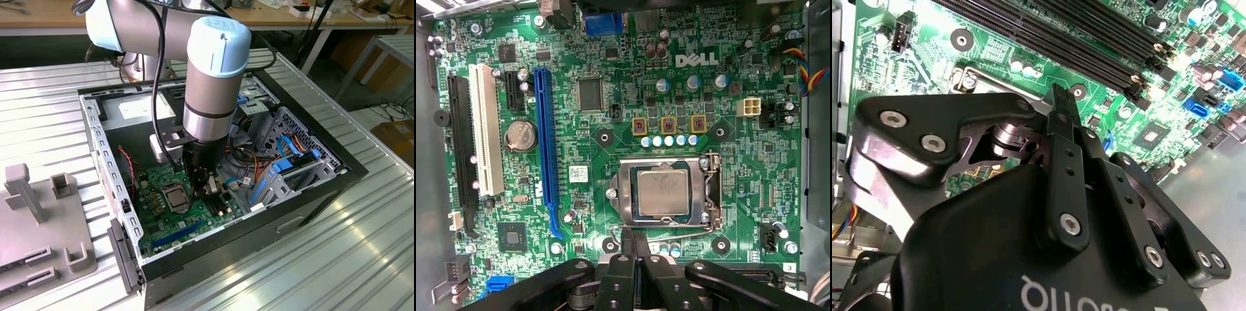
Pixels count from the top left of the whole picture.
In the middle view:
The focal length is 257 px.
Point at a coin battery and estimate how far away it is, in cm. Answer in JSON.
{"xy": [521, 136], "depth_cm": 17.4}
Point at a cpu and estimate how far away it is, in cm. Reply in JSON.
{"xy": [660, 192], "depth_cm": 16.7}
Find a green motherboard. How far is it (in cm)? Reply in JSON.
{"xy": [740, 163], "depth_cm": 16.5}
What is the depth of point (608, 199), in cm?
17.7
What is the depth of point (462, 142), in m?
0.174
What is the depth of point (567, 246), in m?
0.183
